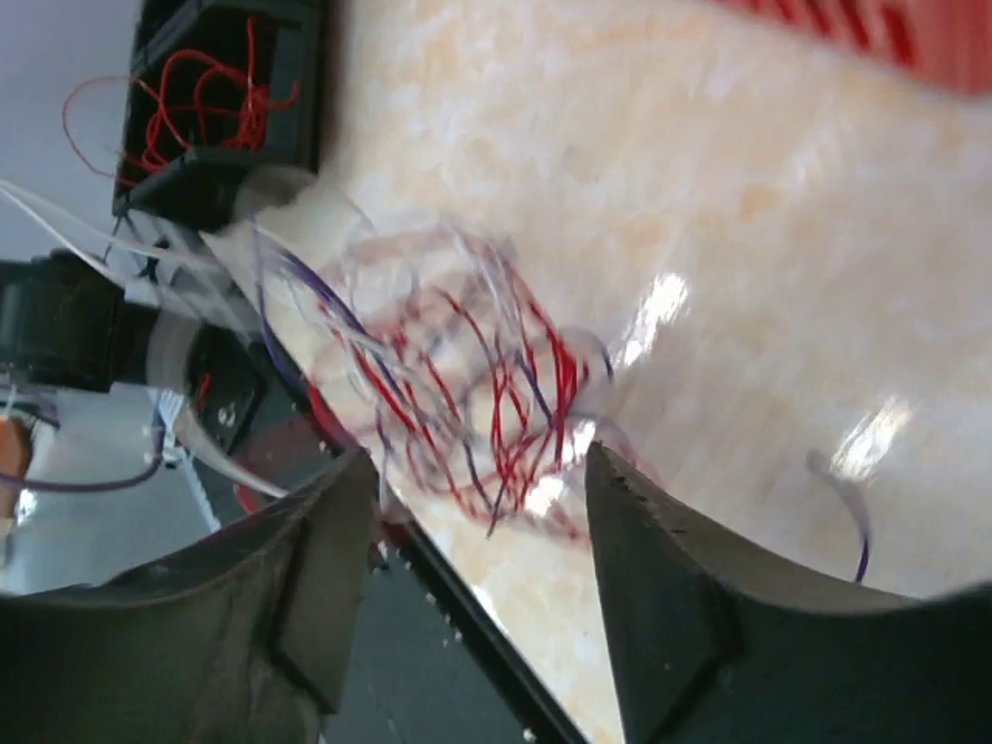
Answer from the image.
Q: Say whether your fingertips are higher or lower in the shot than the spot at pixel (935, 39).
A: lower
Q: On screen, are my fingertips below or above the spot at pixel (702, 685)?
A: above
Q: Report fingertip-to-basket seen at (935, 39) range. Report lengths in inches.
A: 6.3 inches
